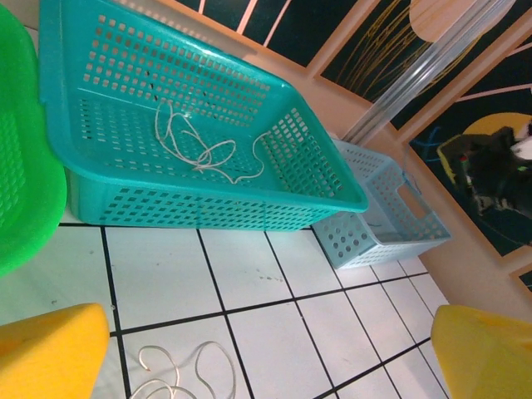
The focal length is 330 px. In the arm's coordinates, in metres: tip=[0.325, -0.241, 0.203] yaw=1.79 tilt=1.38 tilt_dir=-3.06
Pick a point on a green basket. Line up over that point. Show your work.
Green basket: at (32, 174)
Spot straight below the gripper: below the image
Gap right in the image: about -0.100 m
Gap up in the image: about 0.107 m
Image right, in the arm's axes = (cos(yaw), sin(yaw)) = (cos(1.79), sin(1.79)) = (-0.217, 0.976)
Image up, in the arm's axes = (-sin(yaw), cos(yaw)) = (-0.976, -0.217)
Move = gap right * image right + gap up * image up = -0.100 * (-0.217, 0.976) + 0.107 * (-0.976, -0.217) = (-0.083, -0.121) m
Goal = tip + move = (0.325, -0.241) + (-0.083, -0.121) = (0.242, -0.362) m
Distance to move = sqrt((-0.083)^2 + (-0.121)^2) = 0.147 m
Lined up before the move (within 0.02 m)? 0.147 >= 0.02, so no
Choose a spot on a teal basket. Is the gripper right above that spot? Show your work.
Teal basket: at (113, 62)
Spot straight below the gripper: below the image
Gap right in the image: about -0.129 m
Gap up in the image: about 0.355 m
Image right, in the arm's axes = (cos(yaw), sin(yaw)) = (cos(1.79), sin(1.79)) = (-0.217, 0.976)
Image up, in the arm's axes = (-sin(yaw), cos(yaw)) = (-0.976, -0.217)
Move = gap right * image right + gap up * image up = -0.129 * (-0.217, 0.976) + 0.355 * (-0.976, -0.217) = (-0.318, -0.203) m
Goal = tip + move = (0.325, -0.241) + (-0.318, -0.203) = (0.007, -0.444) m
Distance to move = sqrt((-0.318)^2 + (-0.203)^2) = 0.377 m
Lined up (within 0.02 m)? 0.377 >= 0.02, so no
